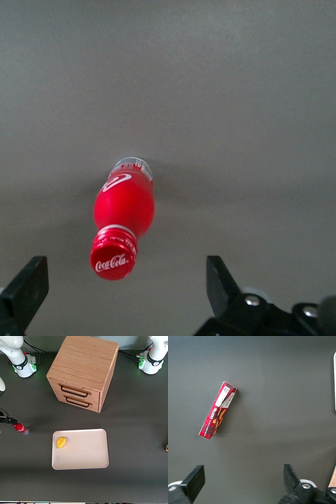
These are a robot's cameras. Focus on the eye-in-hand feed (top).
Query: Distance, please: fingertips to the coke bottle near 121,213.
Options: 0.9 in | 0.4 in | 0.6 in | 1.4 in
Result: 1.4 in
